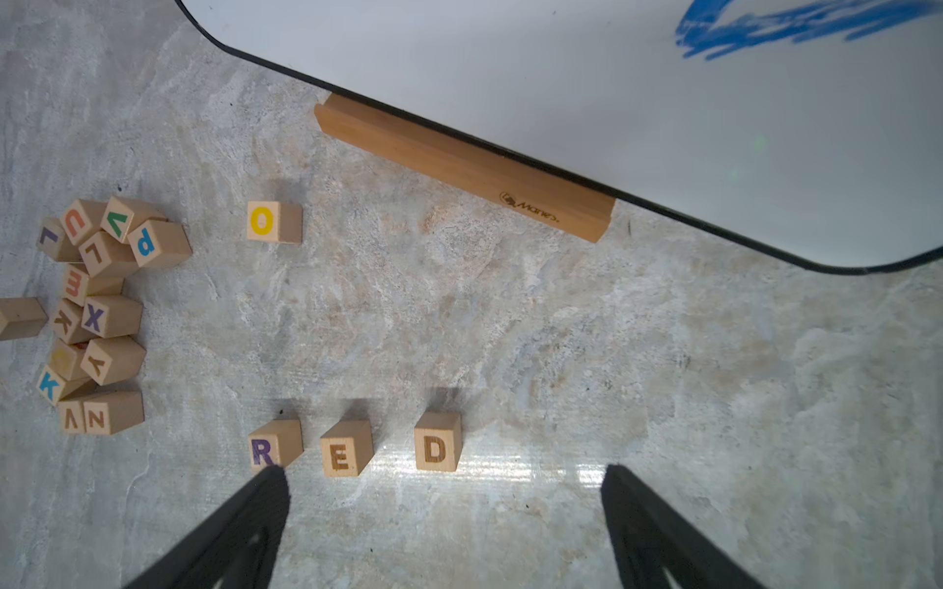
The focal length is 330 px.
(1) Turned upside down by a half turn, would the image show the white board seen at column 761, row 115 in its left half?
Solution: Yes.
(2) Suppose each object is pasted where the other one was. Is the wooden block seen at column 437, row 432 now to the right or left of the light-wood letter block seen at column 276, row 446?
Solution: Left.
